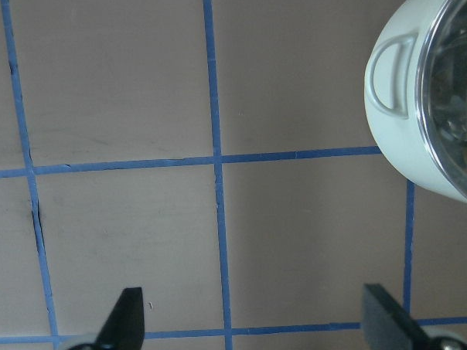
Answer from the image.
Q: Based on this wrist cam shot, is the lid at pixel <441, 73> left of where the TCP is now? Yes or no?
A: No
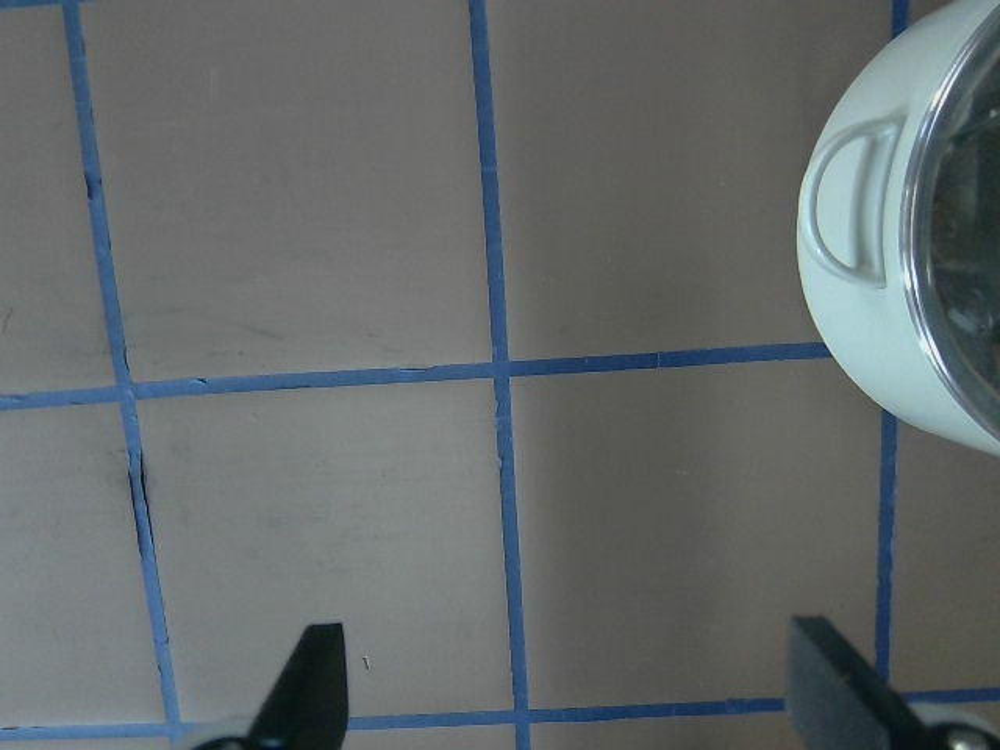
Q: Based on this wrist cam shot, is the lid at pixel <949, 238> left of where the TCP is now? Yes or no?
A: No
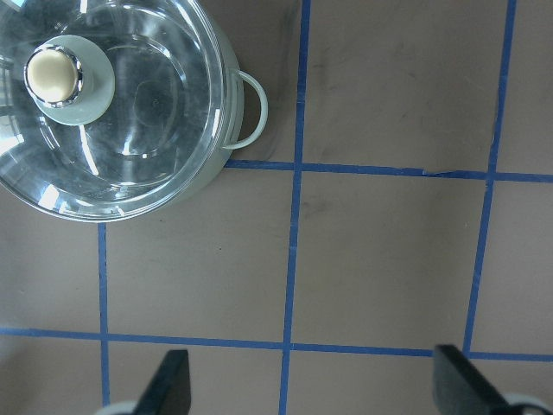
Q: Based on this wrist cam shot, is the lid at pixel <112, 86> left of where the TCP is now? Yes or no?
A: Yes
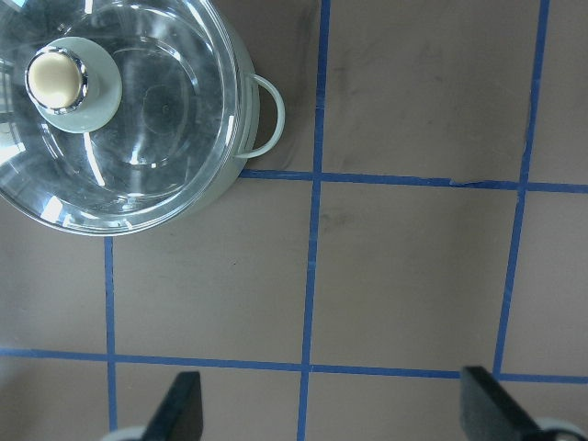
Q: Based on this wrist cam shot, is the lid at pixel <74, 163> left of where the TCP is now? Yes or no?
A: Yes
